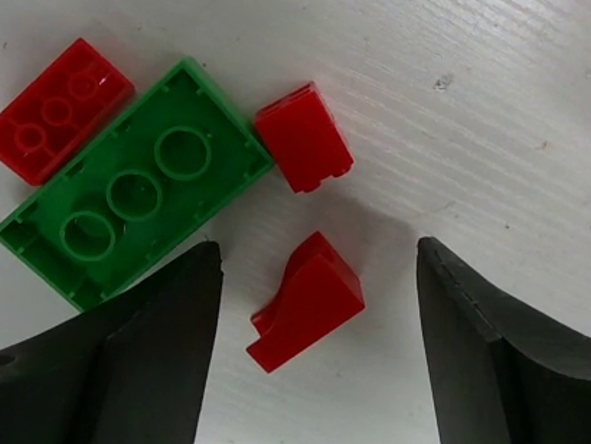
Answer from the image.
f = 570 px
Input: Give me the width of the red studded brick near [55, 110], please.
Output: roughly 1.7 centimeters
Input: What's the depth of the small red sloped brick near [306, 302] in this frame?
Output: Looks like 14.3 centimeters.
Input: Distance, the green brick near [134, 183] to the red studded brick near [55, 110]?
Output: They're about 2.4 centimeters apart.
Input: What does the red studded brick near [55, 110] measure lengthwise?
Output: Looks like 3.3 centimeters.
